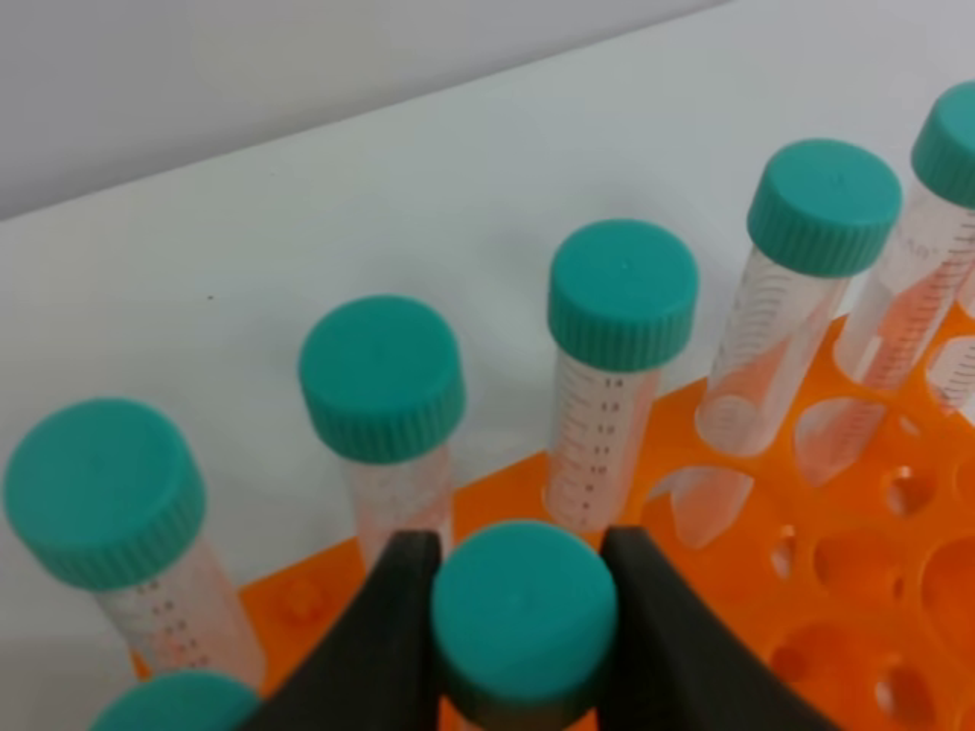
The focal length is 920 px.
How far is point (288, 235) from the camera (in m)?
0.350
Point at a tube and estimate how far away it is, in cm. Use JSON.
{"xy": [521, 617], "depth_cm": 9.6}
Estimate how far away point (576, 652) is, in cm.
9.4
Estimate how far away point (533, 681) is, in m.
0.092
